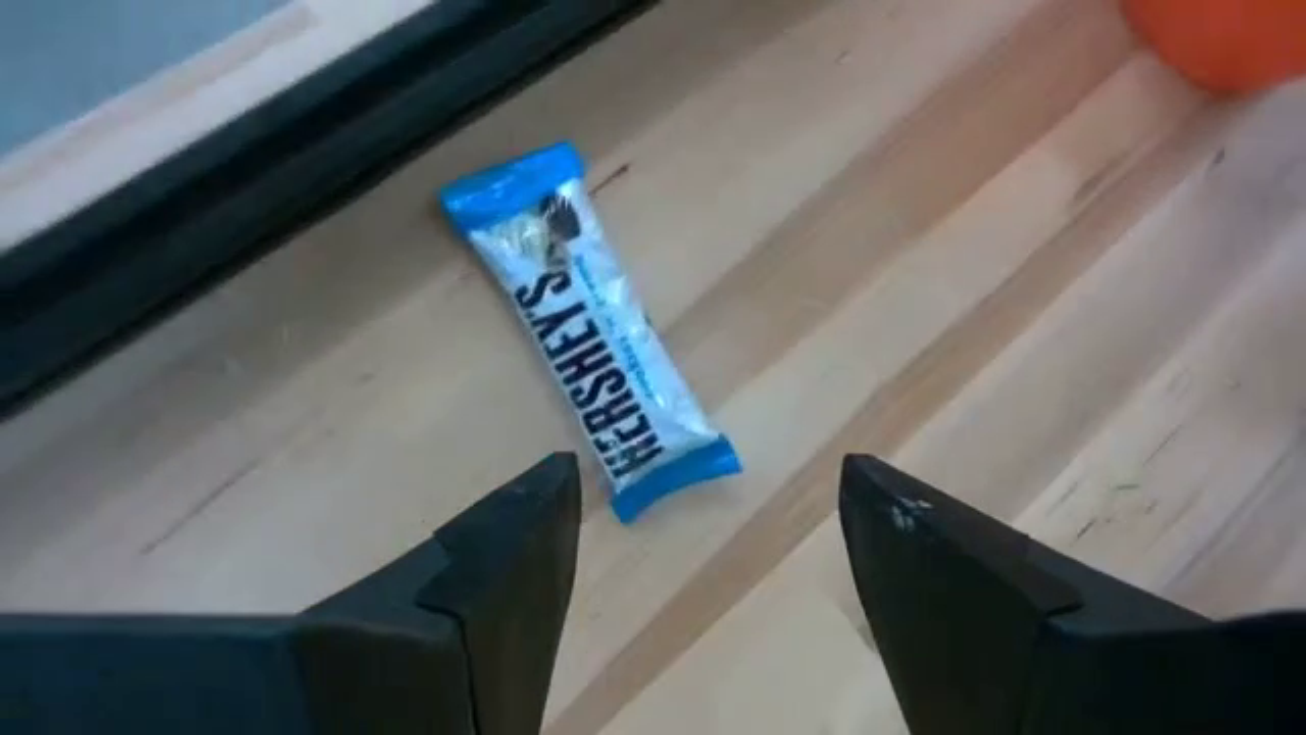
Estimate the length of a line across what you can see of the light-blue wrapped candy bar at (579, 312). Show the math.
Actual size ≈ 8.9 cm
Opposite edges: (501, 163), (673, 490)
Size in the image = sqrt((673 - 501)^2 + (490 - 163)^2) = 369 px
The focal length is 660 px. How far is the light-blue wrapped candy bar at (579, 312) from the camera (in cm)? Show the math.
Distance = focal length * actual size / size in the image = 660 * 8.9 / 369 = 15.9 cm
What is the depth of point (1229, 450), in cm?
22.5
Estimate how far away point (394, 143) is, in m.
0.15
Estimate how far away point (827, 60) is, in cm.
18.8
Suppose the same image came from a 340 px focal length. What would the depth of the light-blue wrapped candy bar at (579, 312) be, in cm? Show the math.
Distance = focal length * actual size / size in the image = 340 * 8.9 / 369 = 8.2 cm
